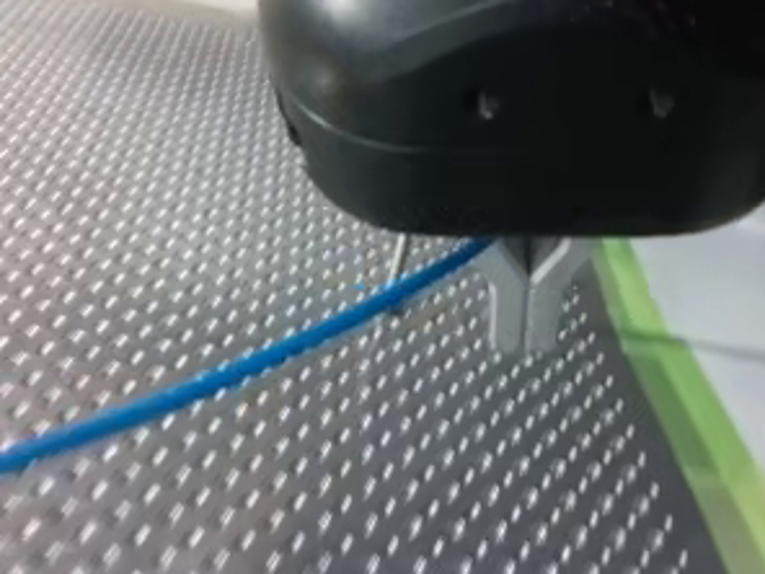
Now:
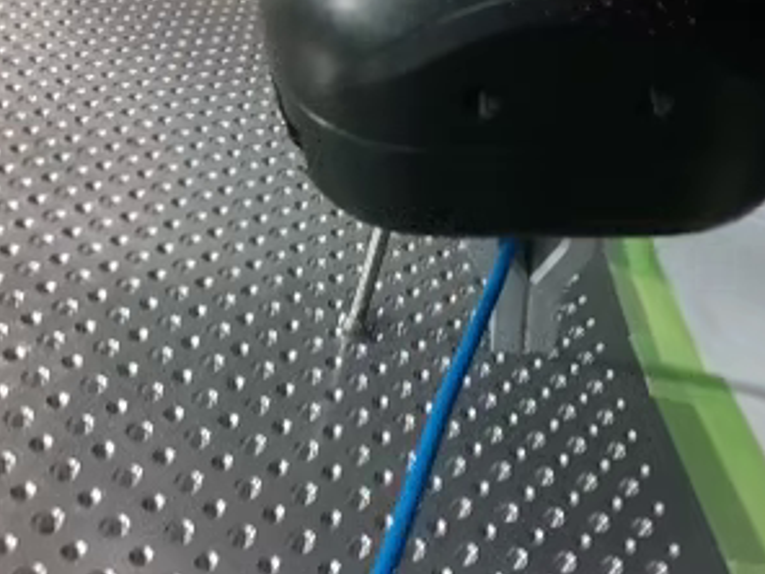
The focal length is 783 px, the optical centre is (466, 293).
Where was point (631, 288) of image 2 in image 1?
[608, 272]
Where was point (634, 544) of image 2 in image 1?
[611, 456]
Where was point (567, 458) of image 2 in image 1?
[558, 398]
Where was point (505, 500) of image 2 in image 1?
[511, 426]
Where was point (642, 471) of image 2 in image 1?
[617, 407]
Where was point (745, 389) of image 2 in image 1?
[703, 345]
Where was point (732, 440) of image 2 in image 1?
[690, 384]
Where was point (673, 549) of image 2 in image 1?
[641, 460]
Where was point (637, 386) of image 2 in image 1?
[613, 346]
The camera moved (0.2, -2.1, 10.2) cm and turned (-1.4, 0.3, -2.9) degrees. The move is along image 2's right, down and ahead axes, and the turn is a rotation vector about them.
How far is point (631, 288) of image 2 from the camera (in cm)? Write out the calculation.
In image 1: (608, 272)
Lens distortion: small
Corrected for the turn = (608, 272) rotated by (1.4, -0.3, 2.9) degrees = (605, 260)
Parallax in y = 260 − 288 = -28 px
Pixels from centre = 260 − 293 = -33 px
Depth = (focal length × move down − pixels from centre × move ahead) ÷ parallax = (783 × (-2.1) − (-33) × 10.2) ÷ (-28) = (-1644.3 − (-336.6)) ÷ (-28) = -1307.7 ÷ (-28) = 46.7 cm
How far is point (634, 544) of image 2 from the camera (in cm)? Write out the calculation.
In image 1: (611, 456)
Lens distortion: small
Corrected for the turn = (611, 456) rotated by (1.4, -0.3, 2.9) degrees = (598, 443)
Parallax in y = 443 − 544 = -101 px
Pixels from centre = 443 − 293 = 150 px
Depth = (focal length × move down − pixels from centre × move ahead) ÷ parallax = (783 × (-2.1) − 150 × 10.2) ÷ (-101) = (-1644.3 − 1530) ÷ (-101) = -3174.3 ÷ (-101) = 31.4 cm
